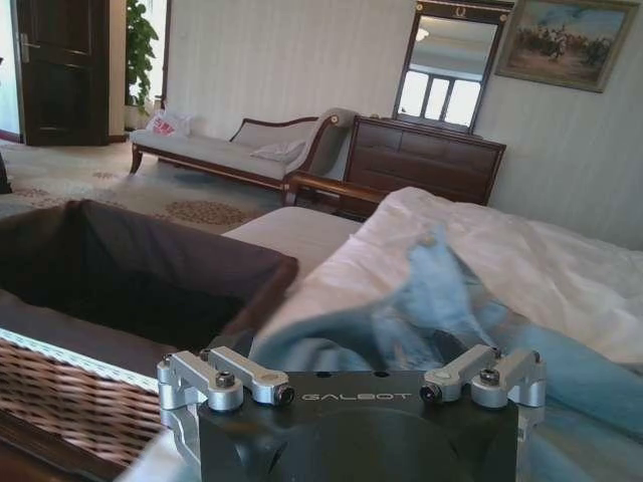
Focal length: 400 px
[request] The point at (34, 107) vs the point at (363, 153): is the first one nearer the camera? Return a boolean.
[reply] False
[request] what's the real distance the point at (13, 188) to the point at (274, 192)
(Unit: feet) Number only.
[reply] 6.6
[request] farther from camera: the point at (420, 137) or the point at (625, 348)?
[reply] point at (420, 137)
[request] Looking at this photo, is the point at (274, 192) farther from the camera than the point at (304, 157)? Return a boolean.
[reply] True
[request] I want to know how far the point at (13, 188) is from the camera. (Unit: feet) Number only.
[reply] 8.7
